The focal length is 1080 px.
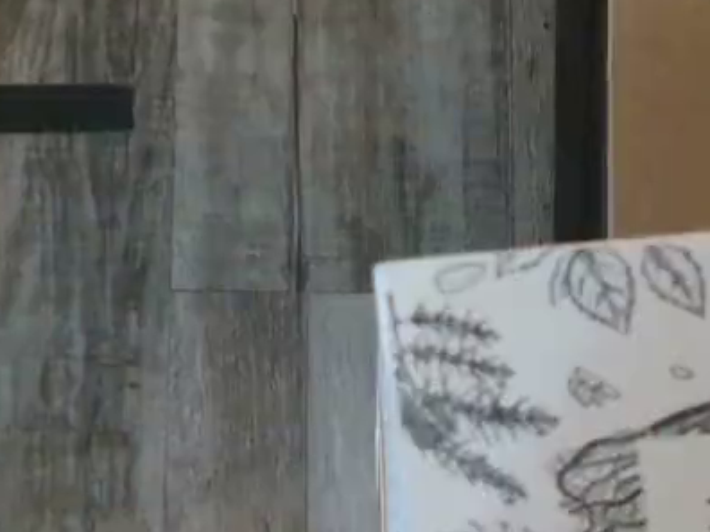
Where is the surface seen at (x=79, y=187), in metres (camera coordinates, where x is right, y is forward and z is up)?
(-0.106, 0.421, 0.031)

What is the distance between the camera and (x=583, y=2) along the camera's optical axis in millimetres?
423

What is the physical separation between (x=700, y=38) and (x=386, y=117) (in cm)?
12.5

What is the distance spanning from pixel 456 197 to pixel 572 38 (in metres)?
0.08

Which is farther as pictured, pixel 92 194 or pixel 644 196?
pixel 92 194

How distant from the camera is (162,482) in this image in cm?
41.3

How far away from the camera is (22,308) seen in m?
0.42

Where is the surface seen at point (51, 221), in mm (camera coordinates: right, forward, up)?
(-117, 419, 17)

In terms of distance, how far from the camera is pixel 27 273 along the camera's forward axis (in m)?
0.42

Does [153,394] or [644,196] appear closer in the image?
[644,196]

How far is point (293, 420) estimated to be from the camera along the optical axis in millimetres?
418

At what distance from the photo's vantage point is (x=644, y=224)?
35.8 cm

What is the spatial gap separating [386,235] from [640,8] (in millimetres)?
130

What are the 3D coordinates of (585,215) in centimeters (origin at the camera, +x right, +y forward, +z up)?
(8.8, 41.1, 1.9)

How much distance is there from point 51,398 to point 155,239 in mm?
71

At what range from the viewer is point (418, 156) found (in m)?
0.43

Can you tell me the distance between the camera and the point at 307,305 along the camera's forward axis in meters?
0.42

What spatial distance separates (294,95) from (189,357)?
4.36 inches

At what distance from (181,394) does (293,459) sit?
0.161 ft

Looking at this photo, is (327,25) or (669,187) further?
(327,25)

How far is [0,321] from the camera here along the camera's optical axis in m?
0.41
